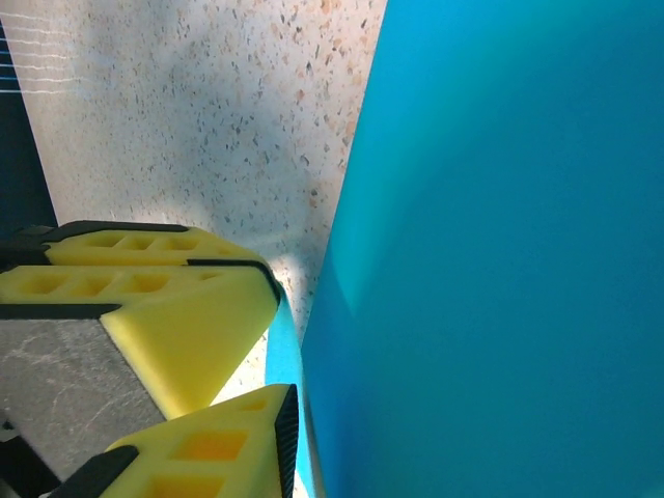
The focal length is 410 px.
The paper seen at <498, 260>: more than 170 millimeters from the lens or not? nope
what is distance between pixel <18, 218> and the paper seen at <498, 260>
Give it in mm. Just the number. 713
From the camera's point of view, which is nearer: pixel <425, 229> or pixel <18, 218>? pixel <425, 229>
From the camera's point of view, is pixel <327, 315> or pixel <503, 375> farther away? pixel <327, 315>
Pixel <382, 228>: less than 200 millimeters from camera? yep
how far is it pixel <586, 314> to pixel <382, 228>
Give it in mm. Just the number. 48
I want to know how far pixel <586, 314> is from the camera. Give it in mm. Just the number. 66
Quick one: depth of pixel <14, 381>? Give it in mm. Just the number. 84
